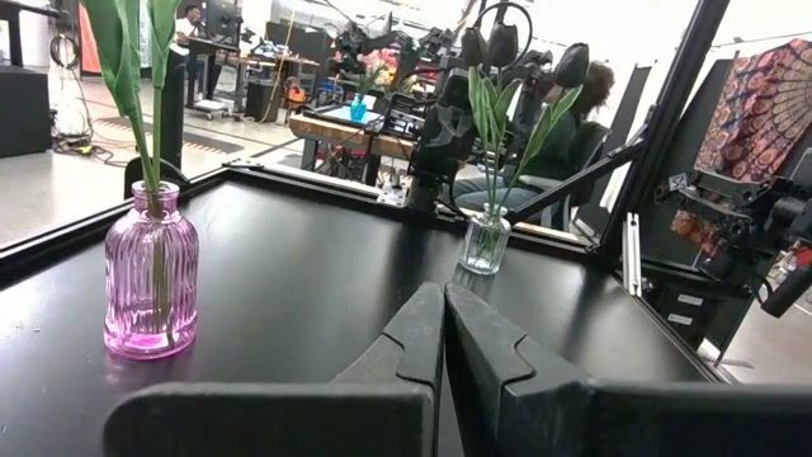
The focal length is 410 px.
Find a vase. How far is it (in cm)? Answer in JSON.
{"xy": [150, 241], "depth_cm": 28.4}
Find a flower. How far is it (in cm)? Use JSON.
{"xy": [574, 64], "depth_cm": 42.9}
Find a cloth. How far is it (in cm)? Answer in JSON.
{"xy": [763, 114], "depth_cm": 241.0}
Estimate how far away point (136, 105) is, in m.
0.245
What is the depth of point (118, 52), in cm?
22.1
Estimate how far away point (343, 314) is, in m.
0.427
